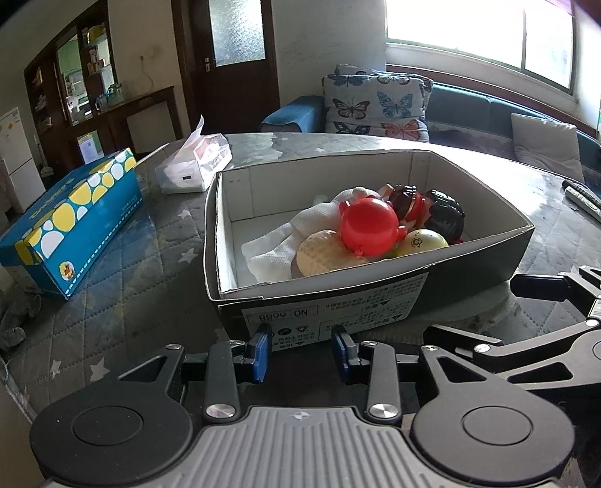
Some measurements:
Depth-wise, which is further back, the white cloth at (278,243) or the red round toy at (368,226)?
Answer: white cloth
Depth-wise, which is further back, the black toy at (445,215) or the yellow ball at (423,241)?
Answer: black toy
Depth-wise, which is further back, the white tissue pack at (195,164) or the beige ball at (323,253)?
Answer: white tissue pack
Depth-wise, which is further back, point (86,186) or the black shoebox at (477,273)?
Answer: point (86,186)
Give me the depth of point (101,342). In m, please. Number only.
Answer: 0.209
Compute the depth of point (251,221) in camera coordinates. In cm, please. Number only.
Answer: 32.5
